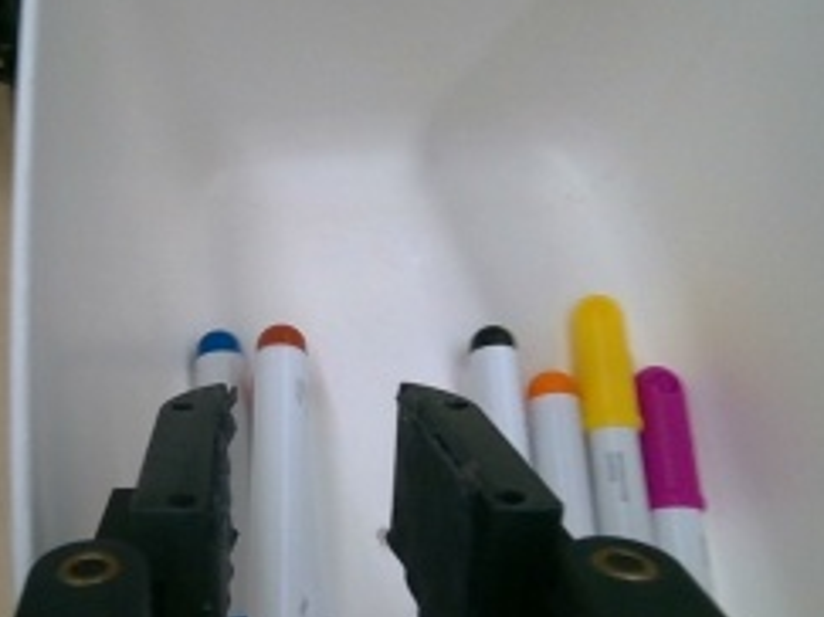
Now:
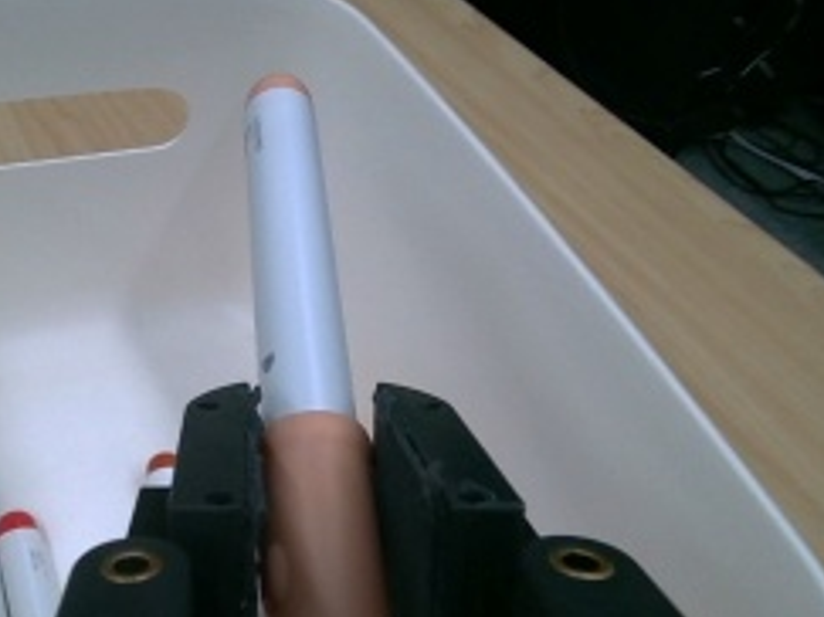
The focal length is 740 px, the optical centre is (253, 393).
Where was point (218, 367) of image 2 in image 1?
[523, 227]
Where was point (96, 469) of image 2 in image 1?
[367, 332]
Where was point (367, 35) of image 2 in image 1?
out of view
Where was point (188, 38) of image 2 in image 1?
out of view
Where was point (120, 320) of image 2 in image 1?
[414, 155]
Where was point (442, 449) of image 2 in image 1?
on the gripper
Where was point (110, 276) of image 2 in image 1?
[417, 98]
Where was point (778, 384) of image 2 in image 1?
out of view
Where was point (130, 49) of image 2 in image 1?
out of view
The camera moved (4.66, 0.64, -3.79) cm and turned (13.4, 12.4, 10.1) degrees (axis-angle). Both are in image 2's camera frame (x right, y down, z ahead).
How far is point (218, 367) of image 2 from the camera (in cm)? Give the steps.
In image 1: (523, 227)
Lens distortion: small
Without the rotation = (523, 227) rotated by (-13.4, -12.4, -10.1) degrees = (332, 379)
Disparity in x = 332 - 218 = 114 px
Pixels from centre = 332 - 253 = 79 px
Depth = (focal length * move right - pixels from centre * move ahead) / disparity = (740 * 4.66 - 79 * (-3.79)) / 114 = (3448.4 - (-299.41)) / 114 = 3747.81 / 114 = 32.9 cm
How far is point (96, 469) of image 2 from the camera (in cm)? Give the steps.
In image 1: (367, 332)
Lens distortion: small
Without the rotation = (367, 332) rotated by (-13.4, -12.4, -10.1) degrees = (209, 501)
Disparity in x = 209 - 96 = 113 px
Pixels from centre = 209 - 253 = -44 px
Depth = (focal length * move right - pixels from centre * move ahead) / disparity = (740 * 4.66 - (-44) * (-3.79)) / 113 = (3448.4 - 166.76) / 113 = 3281.64 / 113 = 29.0 cm
